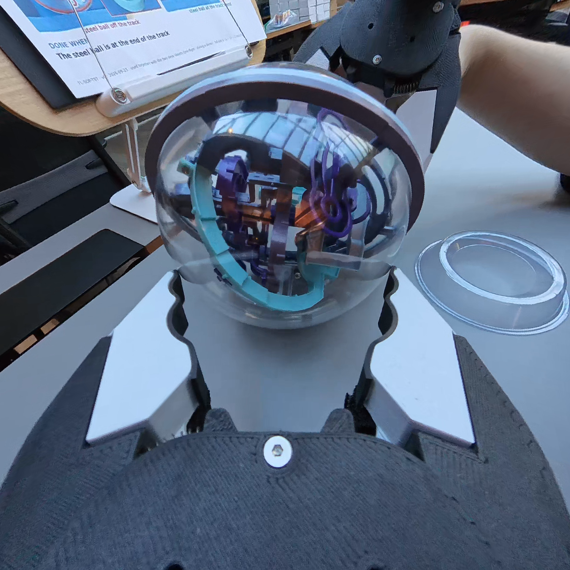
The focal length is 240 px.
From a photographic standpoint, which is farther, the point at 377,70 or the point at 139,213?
the point at 139,213

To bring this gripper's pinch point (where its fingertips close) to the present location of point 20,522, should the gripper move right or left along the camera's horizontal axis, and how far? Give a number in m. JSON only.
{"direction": "left", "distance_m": 0.049}

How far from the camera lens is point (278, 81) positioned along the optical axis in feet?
0.286

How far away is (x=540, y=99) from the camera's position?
0.689ft

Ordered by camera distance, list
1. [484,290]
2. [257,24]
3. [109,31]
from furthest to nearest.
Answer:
[257,24]
[109,31]
[484,290]

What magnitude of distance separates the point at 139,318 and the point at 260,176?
7.6cm

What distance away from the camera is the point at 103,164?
997 mm

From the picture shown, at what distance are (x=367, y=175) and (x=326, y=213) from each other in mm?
23

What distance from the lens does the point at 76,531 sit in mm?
40

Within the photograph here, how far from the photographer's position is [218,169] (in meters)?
0.105

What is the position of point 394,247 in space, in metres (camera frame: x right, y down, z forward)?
(0.057, -0.020, 0.125)

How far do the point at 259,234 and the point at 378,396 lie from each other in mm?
83

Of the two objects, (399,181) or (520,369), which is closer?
(399,181)

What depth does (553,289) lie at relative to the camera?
18.1 centimetres

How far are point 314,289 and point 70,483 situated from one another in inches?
3.98

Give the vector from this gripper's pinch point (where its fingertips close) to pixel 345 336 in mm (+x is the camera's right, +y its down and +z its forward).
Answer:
(50, 56, 42)

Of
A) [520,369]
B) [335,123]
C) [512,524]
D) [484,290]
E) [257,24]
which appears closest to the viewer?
[512,524]

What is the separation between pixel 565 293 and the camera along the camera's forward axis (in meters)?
0.196

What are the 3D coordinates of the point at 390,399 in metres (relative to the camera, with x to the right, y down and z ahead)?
(0.028, 0.031, 0.064)

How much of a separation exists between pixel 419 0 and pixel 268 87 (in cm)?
16.2

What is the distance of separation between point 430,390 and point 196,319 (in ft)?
0.649

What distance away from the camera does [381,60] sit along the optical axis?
0.166 metres

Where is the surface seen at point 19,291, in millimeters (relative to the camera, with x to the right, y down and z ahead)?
(-305, 7, 275)

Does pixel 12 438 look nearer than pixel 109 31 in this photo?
Yes

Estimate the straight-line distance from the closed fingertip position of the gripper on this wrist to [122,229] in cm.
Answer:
29.6

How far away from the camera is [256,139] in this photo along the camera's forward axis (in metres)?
0.098

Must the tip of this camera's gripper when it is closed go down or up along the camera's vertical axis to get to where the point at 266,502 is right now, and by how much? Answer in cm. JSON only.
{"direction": "down", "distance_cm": 5.4}
